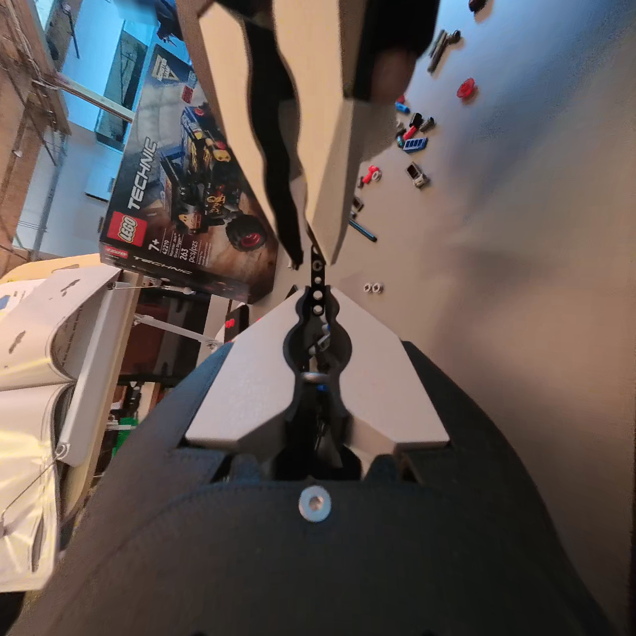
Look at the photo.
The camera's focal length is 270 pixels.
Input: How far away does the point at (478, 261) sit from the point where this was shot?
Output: 0.15 meters
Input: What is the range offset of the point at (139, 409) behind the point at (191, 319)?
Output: 0.48 meters
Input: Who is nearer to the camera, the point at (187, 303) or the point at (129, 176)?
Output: the point at (129, 176)
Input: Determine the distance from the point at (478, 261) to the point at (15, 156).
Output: 8.05 meters
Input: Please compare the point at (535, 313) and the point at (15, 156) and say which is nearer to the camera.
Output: the point at (535, 313)
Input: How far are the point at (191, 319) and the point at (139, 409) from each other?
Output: 1.00 meters
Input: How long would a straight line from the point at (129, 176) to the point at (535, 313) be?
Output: 0.37 meters
